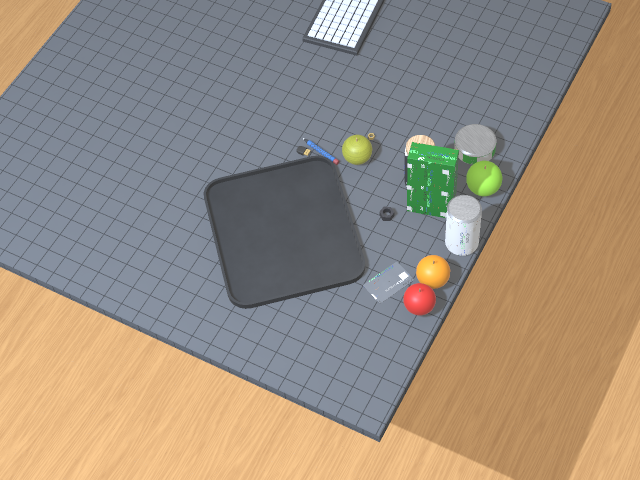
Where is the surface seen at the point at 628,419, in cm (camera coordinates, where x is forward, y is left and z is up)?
(305.5, -76.8, -44.7)

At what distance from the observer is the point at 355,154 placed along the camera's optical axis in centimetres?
249.9

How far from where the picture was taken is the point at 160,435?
3102 millimetres

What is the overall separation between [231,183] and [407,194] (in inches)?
14.66

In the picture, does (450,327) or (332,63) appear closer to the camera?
(332,63)

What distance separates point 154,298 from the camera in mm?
2393

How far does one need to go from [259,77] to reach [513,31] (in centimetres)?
57.2

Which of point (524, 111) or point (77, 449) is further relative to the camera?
point (77, 449)

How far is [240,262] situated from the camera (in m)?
2.42

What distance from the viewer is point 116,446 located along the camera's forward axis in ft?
10.14

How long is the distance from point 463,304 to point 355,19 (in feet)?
2.94

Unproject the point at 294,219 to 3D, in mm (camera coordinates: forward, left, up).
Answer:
(2473, 51, 41)

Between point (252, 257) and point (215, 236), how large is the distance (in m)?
0.09

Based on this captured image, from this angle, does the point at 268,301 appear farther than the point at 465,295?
No

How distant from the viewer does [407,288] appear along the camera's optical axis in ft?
7.63

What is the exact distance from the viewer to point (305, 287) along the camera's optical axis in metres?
2.38

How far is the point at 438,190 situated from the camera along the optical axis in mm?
2384
